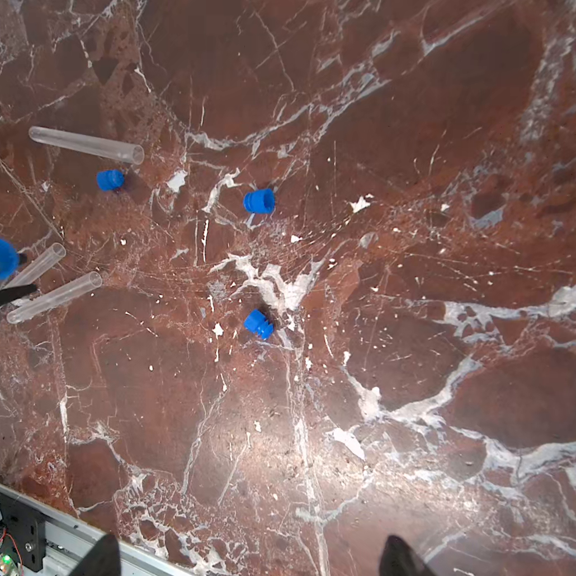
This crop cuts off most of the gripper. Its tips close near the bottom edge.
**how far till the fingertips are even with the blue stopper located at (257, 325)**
about 198 millimeters

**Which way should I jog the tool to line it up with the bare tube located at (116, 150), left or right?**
left

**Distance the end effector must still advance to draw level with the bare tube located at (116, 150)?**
about 308 millimeters

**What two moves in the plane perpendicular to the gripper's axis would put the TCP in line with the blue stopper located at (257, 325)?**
6 millimeters right; 34 millimeters down

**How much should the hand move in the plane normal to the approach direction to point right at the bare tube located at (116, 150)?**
120 millimeters left; 76 millimeters up

